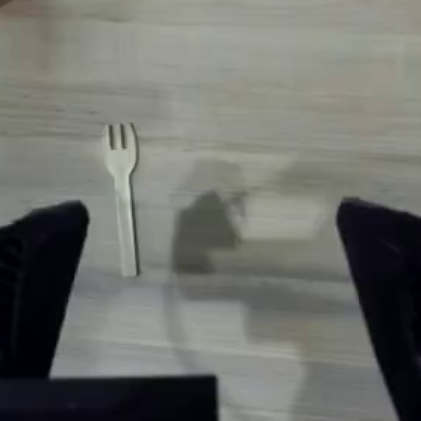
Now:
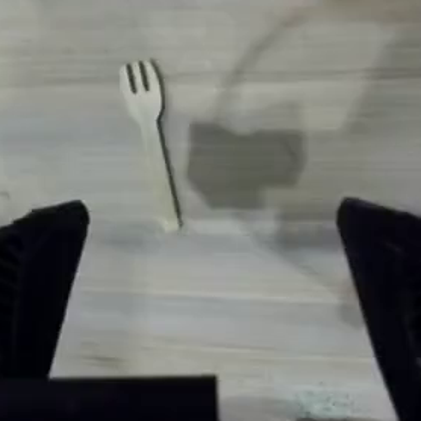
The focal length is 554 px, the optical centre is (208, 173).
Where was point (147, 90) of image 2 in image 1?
[124, 147]
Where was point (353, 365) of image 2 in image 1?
[283, 420]
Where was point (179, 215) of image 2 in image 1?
[138, 263]
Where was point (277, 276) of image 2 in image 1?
[220, 326]
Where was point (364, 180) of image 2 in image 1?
[301, 242]
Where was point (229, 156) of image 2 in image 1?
[187, 212]
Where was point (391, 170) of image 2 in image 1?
[324, 234]
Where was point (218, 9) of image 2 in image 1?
[191, 89]
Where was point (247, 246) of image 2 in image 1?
[195, 295]
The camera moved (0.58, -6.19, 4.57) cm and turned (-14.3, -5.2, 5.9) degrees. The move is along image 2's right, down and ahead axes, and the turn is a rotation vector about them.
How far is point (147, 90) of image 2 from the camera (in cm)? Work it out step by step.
Match in image 1: (124, 147)
Lens distortion: small
With the camera's turn undone = (124, 147) rotated by (14.3, 5.2, -5.9) degrees = (163, 12)
Parallax in y = 12 − 90 = -78 px
Pixels from centre = 12 − 173 = -161 px
Depth = (focal length × move down − pixels from centre × move ahead) / parallax = (554 × (-6.19) − (-161) × 4.57) / (-78) = (-3429.26 − (-735.77)) / (-78) = -2693.49 / (-78) = 34.5 cm
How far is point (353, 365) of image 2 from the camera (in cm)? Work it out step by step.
Match in image 1: (283, 420)
Lens distortion: small
With the camera's turn undone = (283, 420) rotated by (14.3, 5.2, -5.9) degrees = (345, 260)
Parallax in y = 260 − 365 = -105 px
Pixels from centre = 260 − 173 = 87 px
Depth = (focal length × move down − pixels from centre × move ahead) / parallax = (554 × (-6.19) − 87 × 4.57) / (-105) = (-3429.26 − 397.59) / (-105) = -3826.85 / (-105) = 36.4 cm
